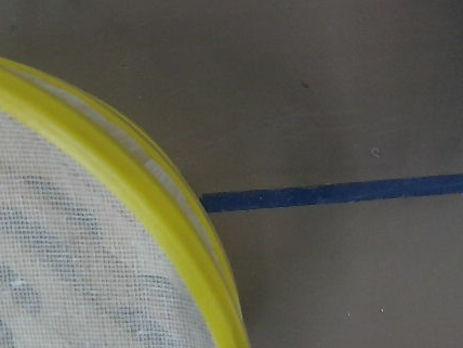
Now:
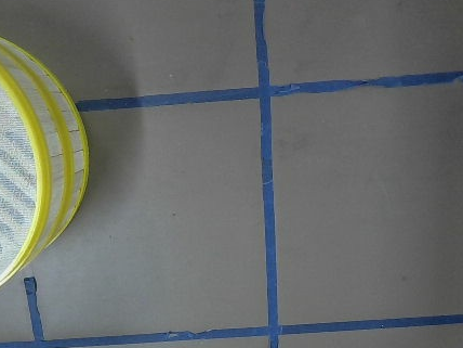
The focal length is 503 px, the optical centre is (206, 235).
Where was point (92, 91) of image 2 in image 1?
[230, 177]
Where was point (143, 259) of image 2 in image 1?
out of view
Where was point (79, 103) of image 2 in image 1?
[206, 198]
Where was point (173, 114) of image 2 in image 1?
[373, 216]
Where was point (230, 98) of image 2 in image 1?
out of view
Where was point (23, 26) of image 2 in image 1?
[109, 63]
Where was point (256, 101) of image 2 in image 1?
out of view
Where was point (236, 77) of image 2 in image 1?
out of view
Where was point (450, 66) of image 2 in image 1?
out of view
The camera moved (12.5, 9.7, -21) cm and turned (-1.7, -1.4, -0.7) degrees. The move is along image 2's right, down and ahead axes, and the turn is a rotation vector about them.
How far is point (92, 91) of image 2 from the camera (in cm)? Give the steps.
Same point in image 1: (230, 177)
Lens distortion: small
Corrected for the turn = (230, 177) rotated by (1.7, 1.4, 0.7) degrees = (243, 162)
Parallax in x = 243 − 92 = 151 px
Pixels from centre = 243 − 206 = 37 px
Depth = (focal length × move right − pixels from centre × move ahead) ÷ parallax = (503 × 12.5 − 37 × (-21)) ÷ 151 = (6287.5 − (-777)) ÷ 151 = 7064.5 ÷ 151 = 46.8 cm
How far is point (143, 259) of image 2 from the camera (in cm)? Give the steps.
Same point in image 1: out of view, so can't triangulate
Depth by eye ≈ 50.7 cm
